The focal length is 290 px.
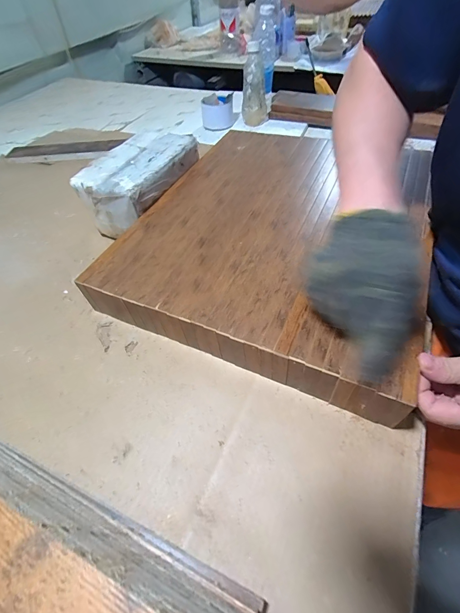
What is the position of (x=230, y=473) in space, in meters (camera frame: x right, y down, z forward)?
(0.000, 0.156, 0.275)

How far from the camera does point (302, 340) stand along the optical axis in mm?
287

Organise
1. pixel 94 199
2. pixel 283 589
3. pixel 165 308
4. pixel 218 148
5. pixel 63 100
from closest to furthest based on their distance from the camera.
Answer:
pixel 283 589 → pixel 165 308 → pixel 94 199 → pixel 218 148 → pixel 63 100

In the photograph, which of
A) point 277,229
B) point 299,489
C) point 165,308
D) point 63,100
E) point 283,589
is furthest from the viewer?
point 63,100

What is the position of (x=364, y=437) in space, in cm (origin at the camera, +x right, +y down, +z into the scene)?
(13.0, 12.7, 28.4)

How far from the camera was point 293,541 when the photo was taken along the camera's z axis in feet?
0.78

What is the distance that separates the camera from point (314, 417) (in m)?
0.30

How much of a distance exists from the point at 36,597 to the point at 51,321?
0.34 metres

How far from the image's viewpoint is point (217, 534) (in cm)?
24.7

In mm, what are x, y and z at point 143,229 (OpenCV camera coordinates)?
(-125, -112, 424)

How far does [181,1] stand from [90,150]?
1542 millimetres

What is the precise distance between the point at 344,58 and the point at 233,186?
1.08 m

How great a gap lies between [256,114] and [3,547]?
87.4cm

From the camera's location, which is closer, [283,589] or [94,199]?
[283,589]

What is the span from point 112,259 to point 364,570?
1.325ft

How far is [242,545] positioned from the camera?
240 mm

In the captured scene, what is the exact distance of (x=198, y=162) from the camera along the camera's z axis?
0.53m

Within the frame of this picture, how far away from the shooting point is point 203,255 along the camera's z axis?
378 mm

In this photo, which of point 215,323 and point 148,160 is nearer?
point 215,323

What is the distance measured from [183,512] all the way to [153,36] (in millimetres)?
1939

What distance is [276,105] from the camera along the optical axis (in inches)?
30.52

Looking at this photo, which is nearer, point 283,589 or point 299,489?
point 283,589

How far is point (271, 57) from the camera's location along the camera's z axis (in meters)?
0.72
